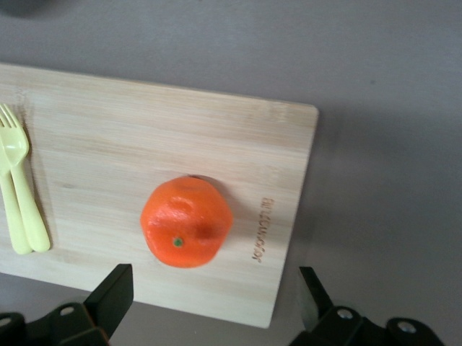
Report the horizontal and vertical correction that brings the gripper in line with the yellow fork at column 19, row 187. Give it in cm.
20.2 to the left, 4.1 up
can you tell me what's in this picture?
a round orange fruit and some pale yellow utensils are on a light wooden board on a grey surface, with black gripper fingers at the bottom.
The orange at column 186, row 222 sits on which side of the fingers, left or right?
left
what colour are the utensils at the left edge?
they're pale yellow.
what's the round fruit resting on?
the round fruit is resting on a wooden board.
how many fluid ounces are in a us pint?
16 fluid ounces
